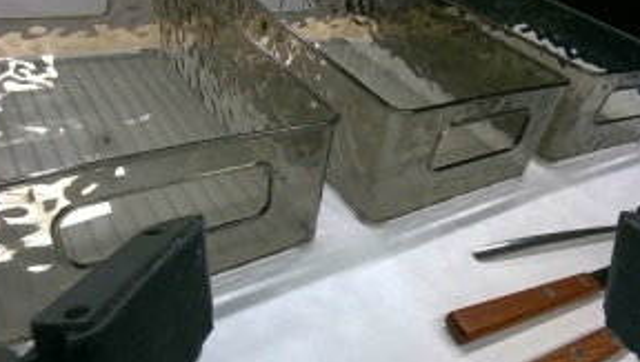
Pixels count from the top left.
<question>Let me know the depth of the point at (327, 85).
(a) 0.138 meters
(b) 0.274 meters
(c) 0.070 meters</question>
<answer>b</answer>
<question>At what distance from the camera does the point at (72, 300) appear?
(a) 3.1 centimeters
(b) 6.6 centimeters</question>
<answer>b</answer>
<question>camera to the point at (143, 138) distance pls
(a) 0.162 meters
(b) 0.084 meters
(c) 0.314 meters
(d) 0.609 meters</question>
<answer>c</answer>
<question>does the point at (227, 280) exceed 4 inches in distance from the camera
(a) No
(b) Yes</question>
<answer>b</answer>
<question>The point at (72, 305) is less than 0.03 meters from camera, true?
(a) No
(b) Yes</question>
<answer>a</answer>
